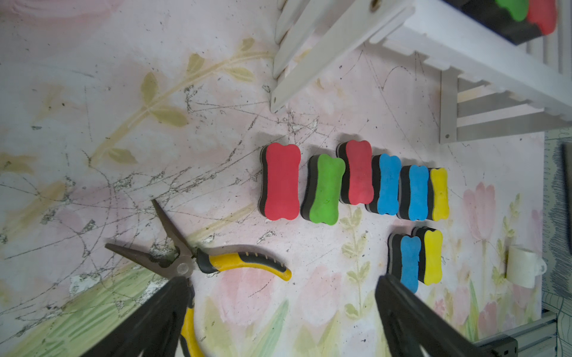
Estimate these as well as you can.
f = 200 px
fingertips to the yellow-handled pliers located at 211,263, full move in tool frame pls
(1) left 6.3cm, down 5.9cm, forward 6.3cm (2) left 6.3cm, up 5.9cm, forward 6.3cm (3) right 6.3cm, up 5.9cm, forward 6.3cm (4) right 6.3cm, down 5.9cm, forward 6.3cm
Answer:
1
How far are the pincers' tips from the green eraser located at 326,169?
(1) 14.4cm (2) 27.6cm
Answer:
1
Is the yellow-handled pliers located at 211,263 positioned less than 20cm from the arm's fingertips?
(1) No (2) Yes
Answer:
2
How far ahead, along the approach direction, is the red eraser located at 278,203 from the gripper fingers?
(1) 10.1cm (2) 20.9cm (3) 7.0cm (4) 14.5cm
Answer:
1
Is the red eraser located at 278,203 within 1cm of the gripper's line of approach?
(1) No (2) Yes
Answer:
1
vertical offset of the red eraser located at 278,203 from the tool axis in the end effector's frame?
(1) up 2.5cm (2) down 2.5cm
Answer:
2
